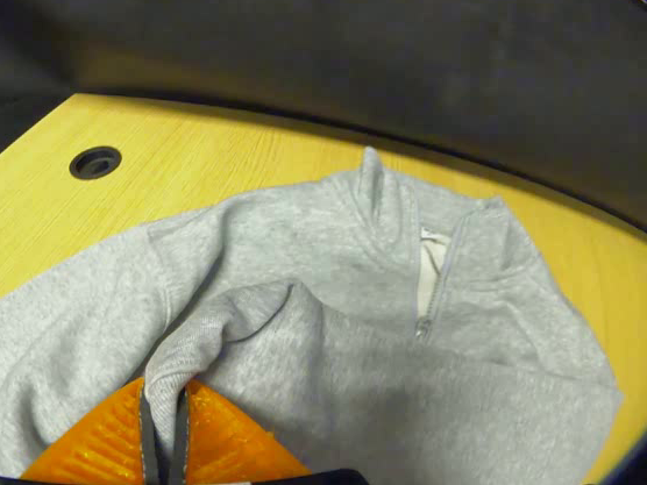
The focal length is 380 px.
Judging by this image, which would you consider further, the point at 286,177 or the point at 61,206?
the point at 286,177

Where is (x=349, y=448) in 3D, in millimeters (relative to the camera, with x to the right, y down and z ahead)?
(28, 126, 182)

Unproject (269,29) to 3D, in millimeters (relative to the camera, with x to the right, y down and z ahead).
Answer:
(-30, -224, 299)

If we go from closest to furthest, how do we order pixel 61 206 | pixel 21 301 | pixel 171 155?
pixel 21 301 → pixel 61 206 → pixel 171 155

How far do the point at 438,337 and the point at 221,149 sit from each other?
282 mm

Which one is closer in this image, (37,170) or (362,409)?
(362,409)

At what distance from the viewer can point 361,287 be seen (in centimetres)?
26.3

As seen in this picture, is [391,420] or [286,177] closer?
[391,420]

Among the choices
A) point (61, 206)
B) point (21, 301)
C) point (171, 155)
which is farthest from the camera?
point (171, 155)

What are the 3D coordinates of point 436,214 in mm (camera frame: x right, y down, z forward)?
(105, -26, 327)

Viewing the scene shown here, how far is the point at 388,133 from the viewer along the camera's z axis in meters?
0.396

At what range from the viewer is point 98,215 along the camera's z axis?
0.895ft

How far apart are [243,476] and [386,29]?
35.8cm

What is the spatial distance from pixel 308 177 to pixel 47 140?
12.05 inches

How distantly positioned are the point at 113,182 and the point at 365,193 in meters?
0.231

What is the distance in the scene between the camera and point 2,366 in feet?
0.512

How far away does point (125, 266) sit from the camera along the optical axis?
0.221 metres

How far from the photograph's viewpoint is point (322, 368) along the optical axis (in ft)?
0.683

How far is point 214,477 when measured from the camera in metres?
0.079

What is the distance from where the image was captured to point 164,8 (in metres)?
0.275

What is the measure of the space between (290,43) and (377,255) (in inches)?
9.06

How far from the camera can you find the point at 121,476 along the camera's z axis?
0.069 metres

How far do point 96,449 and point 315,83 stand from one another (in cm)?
37.4
